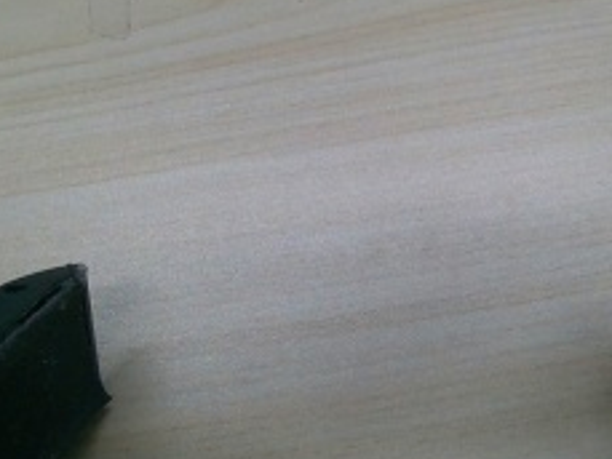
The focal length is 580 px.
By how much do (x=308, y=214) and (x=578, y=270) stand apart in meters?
0.053

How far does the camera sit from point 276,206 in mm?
117

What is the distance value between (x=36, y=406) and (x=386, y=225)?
69mm

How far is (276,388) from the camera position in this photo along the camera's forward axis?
3.94 inches

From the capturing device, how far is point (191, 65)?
13.5 cm

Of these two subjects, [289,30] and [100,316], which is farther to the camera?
[289,30]

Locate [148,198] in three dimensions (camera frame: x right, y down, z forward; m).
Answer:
(-0.032, -0.006, 0.119)

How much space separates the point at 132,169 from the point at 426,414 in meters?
0.076

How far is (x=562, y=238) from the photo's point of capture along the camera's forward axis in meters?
0.111

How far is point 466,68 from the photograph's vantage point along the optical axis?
0.133 metres

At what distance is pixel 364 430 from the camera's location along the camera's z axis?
3.78 inches

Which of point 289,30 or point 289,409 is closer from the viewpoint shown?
point 289,409

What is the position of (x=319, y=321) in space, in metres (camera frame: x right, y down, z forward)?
(0.003, 0.017, 0.106)

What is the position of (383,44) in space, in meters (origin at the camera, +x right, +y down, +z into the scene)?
(0.018, -0.043, 0.137)

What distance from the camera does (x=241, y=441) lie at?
9.6 cm

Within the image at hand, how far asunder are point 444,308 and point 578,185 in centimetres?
4.0

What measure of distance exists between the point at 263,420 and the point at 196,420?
12mm

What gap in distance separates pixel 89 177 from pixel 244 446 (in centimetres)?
6.4

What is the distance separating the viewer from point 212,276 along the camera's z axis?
0.363 feet

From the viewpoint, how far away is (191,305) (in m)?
0.108

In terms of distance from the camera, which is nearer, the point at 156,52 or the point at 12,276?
the point at 12,276
